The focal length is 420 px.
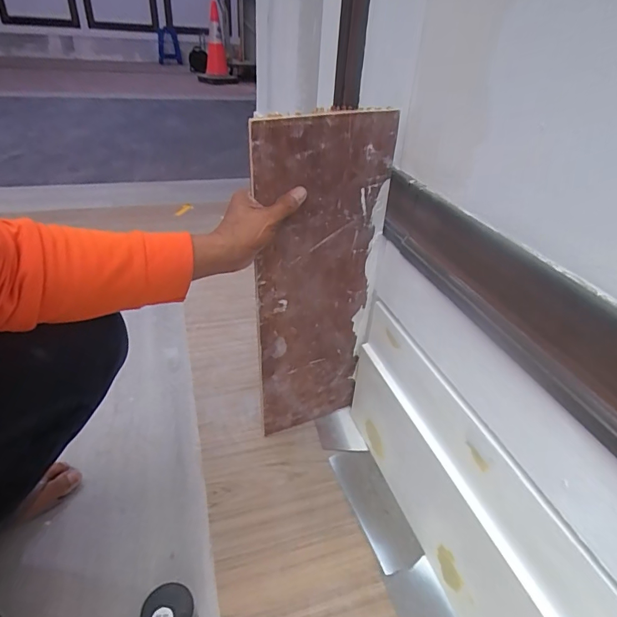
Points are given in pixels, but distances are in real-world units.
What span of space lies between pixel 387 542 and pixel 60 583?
1.507 ft

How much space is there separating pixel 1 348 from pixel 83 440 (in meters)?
0.399

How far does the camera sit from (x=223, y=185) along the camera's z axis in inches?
70.95

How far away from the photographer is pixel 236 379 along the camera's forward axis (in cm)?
91.0

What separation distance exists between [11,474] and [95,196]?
1.637 metres

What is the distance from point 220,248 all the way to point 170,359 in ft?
1.747

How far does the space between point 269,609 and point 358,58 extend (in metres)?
0.808

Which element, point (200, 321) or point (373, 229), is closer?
point (373, 229)

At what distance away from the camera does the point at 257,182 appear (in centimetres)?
50.7

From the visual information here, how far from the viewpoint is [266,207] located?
511 millimetres

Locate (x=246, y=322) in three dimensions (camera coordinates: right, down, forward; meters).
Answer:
(-0.159, 0.035, 1.074)

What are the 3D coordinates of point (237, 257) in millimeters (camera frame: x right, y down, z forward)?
(-85, -61, 507)

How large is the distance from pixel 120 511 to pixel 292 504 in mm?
271

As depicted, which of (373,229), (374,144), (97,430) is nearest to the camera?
(374,144)

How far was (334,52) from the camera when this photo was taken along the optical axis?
71.0cm

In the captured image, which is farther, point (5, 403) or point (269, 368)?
point (269, 368)

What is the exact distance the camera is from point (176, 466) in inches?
28.70

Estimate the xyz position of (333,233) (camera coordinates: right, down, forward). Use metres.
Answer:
(0.035, -0.105, 0.591)

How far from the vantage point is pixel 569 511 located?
0.380 m

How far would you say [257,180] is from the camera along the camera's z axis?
0.503 metres

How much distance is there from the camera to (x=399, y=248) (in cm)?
59.7

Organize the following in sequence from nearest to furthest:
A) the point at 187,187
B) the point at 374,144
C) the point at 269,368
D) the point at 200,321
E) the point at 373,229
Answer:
the point at 374,144, the point at 373,229, the point at 269,368, the point at 200,321, the point at 187,187
